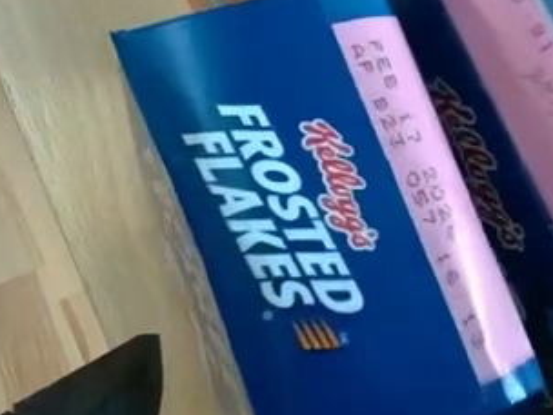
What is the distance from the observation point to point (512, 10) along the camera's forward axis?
89mm

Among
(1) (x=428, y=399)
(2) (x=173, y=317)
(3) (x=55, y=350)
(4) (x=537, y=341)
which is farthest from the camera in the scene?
(3) (x=55, y=350)

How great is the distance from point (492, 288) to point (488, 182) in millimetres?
19

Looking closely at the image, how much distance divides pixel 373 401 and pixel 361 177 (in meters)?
0.029

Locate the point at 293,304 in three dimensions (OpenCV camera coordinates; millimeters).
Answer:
(2, 12, 74)

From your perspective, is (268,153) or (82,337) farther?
(82,337)

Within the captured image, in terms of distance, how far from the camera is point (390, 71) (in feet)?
0.281

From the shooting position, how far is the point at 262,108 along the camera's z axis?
80 millimetres

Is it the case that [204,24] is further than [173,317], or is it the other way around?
[173,317]

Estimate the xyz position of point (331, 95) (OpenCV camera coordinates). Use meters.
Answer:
(0.008, -0.015, 0.082)

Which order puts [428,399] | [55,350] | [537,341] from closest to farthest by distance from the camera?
[428,399], [537,341], [55,350]

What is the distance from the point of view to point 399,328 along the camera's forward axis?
75 millimetres

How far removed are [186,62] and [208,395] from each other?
133 mm

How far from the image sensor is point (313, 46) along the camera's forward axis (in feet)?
0.276

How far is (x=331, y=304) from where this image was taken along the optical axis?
0.074 meters

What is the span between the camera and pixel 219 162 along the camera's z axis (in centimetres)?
7.8

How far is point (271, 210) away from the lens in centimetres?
7.6

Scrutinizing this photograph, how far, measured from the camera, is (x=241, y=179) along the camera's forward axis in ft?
0.253

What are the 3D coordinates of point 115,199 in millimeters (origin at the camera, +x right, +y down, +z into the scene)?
(-54, -2, 200)

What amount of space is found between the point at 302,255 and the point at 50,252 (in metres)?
0.292

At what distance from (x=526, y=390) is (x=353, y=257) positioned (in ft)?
0.094

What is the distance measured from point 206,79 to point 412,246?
35mm

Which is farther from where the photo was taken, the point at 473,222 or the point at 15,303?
the point at 15,303
